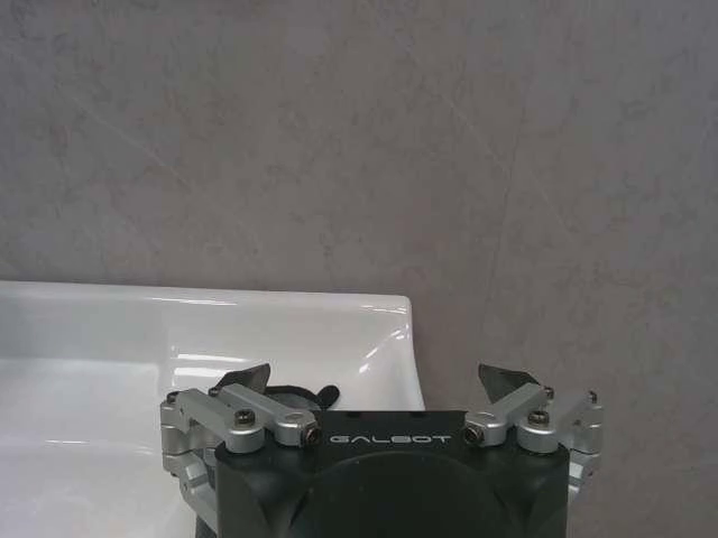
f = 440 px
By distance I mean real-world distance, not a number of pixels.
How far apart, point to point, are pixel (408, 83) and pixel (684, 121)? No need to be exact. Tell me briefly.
Estimated: 0.24 m.
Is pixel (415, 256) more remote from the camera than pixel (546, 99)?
Yes.
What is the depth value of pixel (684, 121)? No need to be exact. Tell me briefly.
Depth: 0.37 m.
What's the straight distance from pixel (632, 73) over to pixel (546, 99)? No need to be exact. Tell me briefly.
Around 0.07 m.
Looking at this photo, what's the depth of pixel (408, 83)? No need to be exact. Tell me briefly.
Looks like 0.35 m.
